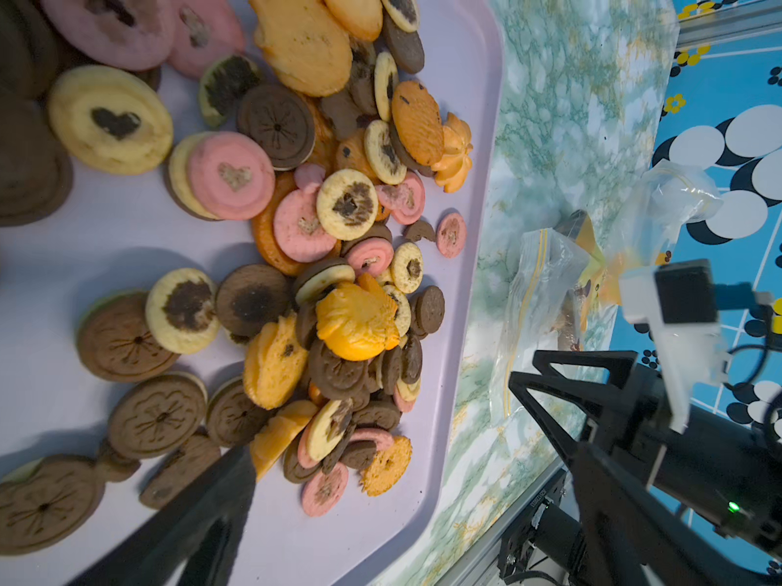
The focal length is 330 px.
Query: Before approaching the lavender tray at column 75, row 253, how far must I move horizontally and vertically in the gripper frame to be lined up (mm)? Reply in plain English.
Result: It's 114 mm left and 44 mm up.
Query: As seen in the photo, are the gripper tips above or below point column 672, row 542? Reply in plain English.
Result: The gripper tips appear above point column 672, row 542 in the photo.
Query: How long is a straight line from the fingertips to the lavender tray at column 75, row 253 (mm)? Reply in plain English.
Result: That's about 128 mm.
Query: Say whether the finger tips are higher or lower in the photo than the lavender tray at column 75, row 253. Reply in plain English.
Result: In the photo, the finger tips appear lower than the lavender tray at column 75, row 253.
